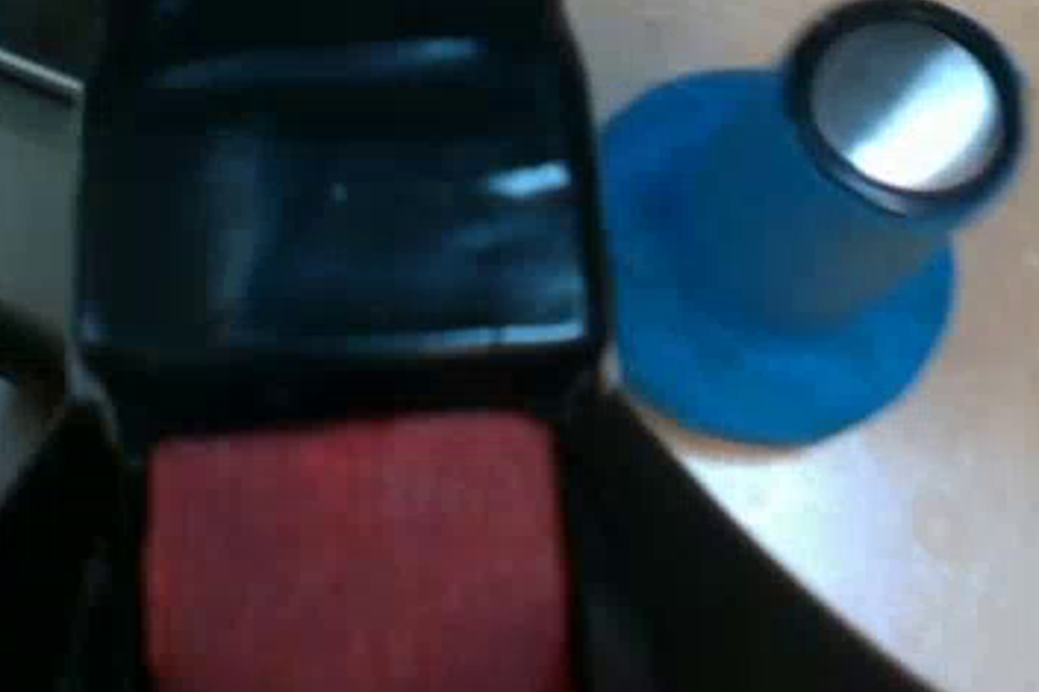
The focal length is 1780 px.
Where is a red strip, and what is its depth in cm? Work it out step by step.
Location: (354, 584)
Endpoints: (145, 581), (566, 581)
Apparent size = 566 - 145 = 421 px
Real size: about 2.0 cm
Distance = focal length * real size / apparent size = 1780 * 2.0 / 421 = 8.5 cm
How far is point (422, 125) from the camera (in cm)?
8.7
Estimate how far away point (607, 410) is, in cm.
10.2
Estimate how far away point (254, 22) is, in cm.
9.0
